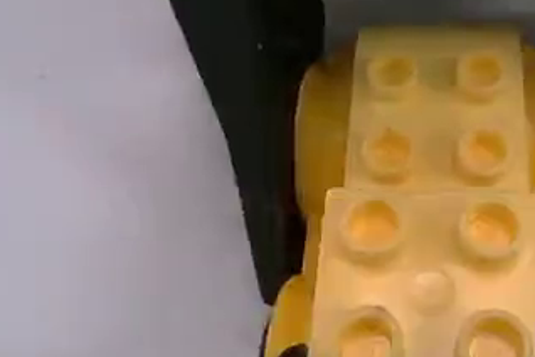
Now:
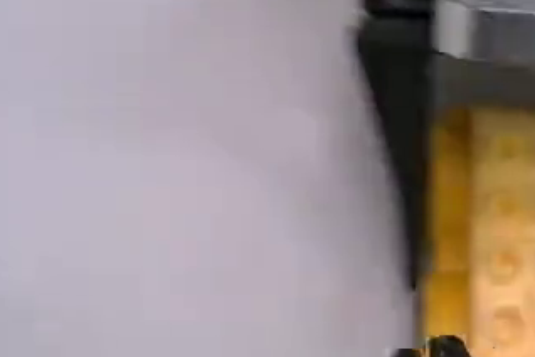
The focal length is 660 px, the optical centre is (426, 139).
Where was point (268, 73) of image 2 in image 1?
[86, 21]
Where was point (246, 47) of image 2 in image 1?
out of view
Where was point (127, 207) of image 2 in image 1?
out of view
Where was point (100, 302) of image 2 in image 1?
out of view
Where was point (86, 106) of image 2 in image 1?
out of view
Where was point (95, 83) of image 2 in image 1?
out of view
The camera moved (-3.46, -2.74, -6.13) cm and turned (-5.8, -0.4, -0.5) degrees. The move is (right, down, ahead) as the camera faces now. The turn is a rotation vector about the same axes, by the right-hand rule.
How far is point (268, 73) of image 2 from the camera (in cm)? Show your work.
Match in image 1: (86, 21)
Lens distortion: small
Without the rotation = (86, 21) rotated by (5.8, 0.4, 0.5) degrees = (85, -52)
Parallax in x = 85 − 268 = -183 px
Pixels from centre = 85 − 426 = -341 px
Depth = (focal length × move right − pixels from centre × move ahead) ÷ parallax = (660 × (-3.46) − (-341) × (-6.13)) ÷ (-183) = (-2283.6 − 2090.33) ÷ (-183) = -4373.93 ÷ (-183) = 23.9 cm
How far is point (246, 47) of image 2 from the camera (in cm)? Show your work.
Match in image 1: out of view, so can't triangulate
Depth by eye ≈ 24.1 cm
